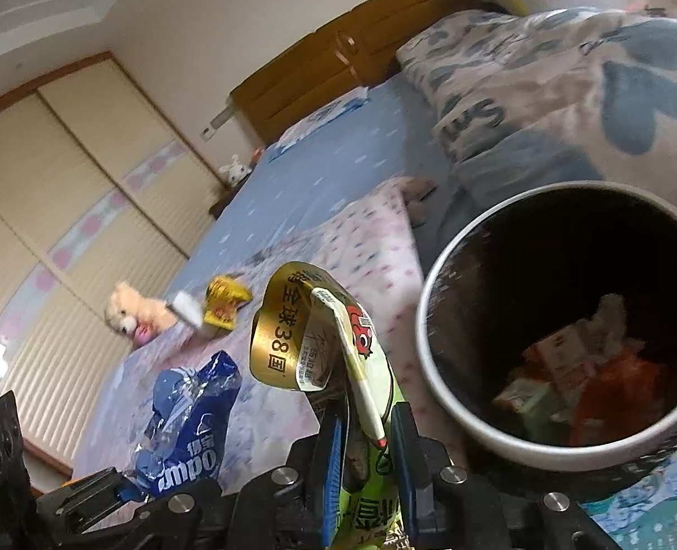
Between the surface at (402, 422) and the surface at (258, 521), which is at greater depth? The surface at (402, 422).
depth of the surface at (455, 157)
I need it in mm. 376 mm.
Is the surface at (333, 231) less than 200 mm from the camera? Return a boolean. False
